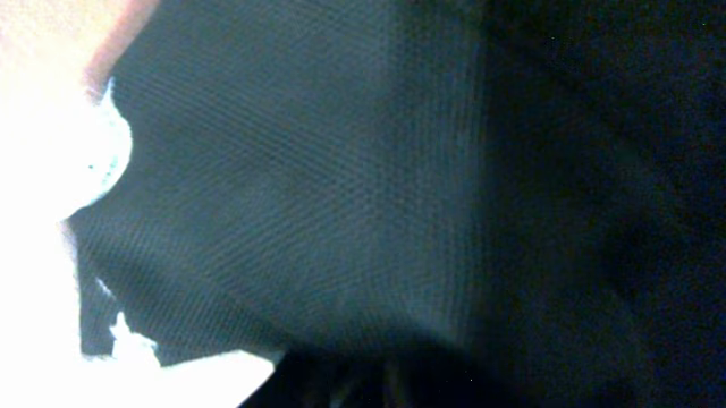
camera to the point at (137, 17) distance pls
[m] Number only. 0.114
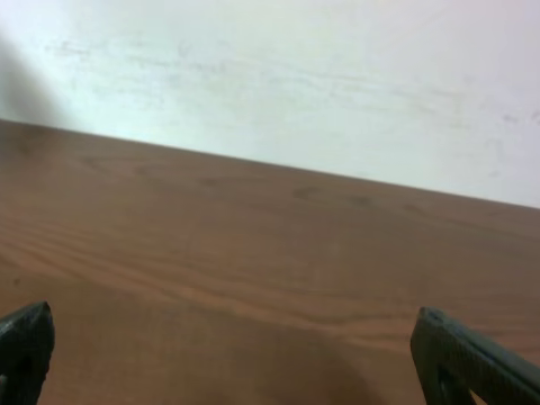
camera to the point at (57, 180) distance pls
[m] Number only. 0.478
